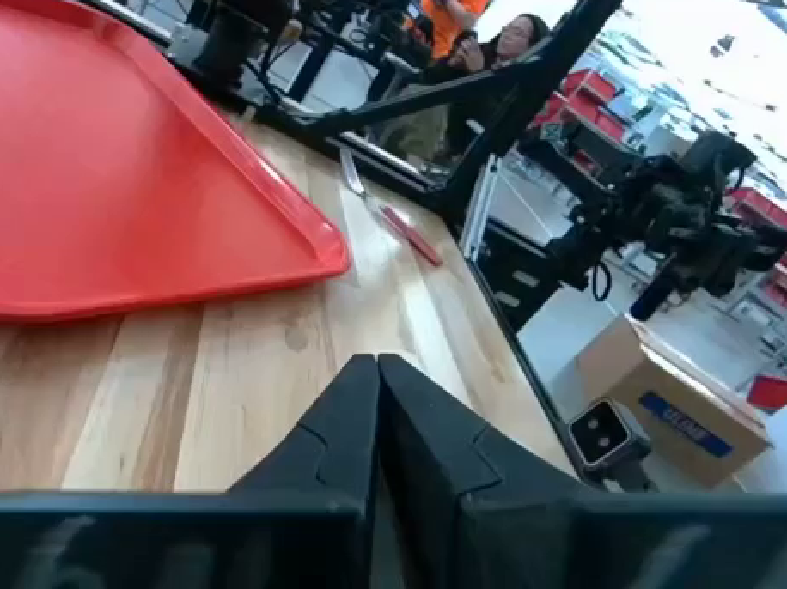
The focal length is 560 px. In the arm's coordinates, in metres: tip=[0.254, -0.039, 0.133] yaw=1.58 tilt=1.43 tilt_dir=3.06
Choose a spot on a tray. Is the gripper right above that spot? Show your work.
Tray: pixel (45, 191)
Going straight down, the gripper lands: below the picture
Gap right in the picture ≈ -0.143 m
Gap up in the picture ≈ 0.253 m
Picture right, in the arm's axes = (cos(yaw), sin(yaw)) = (cos(1.58), sin(1.58)) = (-0.009, 1.000)
Picture up, in the arm's axes = (-sin(yaw), cos(yaw)) = (-1.000, -0.009)
Move = gap right * picture right + gap up * picture up = -0.143 * (-0.009, 1.000) + 0.253 * (-1.000, -0.009) = (-0.252, -0.145) m
Goal = tip + move = (0.254, -0.039) + (-0.252, -0.145) = (0.002, -0.184) m
Distance to move = sqrt((-0.252)^2 + (-0.145)^2) = 0.291 m
Lined up (within 0.02 m)? 0.291 >= 0.02, so no
